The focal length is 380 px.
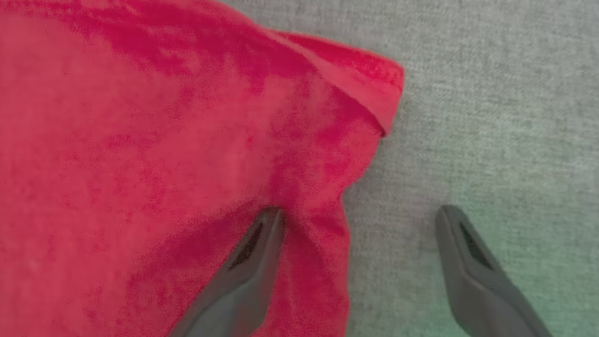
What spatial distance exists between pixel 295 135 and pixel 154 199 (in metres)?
0.043

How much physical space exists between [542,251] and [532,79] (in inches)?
2.29

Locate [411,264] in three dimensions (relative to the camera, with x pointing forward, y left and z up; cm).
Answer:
(11.4, -3.4, -3.0)

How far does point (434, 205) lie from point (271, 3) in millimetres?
90

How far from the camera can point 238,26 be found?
112 mm

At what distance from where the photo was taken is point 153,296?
0.361 feet

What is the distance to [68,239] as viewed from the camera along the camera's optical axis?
11.3cm

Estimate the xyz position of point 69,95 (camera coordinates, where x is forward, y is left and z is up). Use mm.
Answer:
(119, 67, 22)

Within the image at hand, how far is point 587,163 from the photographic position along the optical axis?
0.374ft

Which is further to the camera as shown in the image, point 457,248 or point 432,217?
point 432,217

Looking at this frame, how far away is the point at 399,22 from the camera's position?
129 millimetres

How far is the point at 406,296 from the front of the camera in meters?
0.113

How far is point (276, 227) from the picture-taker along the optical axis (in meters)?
0.098

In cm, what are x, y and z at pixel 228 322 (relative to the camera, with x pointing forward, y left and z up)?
(7.4, 1.3, -2.9)

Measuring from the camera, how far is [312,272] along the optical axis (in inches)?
4.20

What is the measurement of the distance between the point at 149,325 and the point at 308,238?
1.90 inches

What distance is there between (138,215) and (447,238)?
0.277 feet

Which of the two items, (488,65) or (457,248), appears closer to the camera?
(457,248)

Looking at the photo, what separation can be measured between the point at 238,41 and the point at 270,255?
0.064 metres

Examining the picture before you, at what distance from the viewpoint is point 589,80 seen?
0.389ft
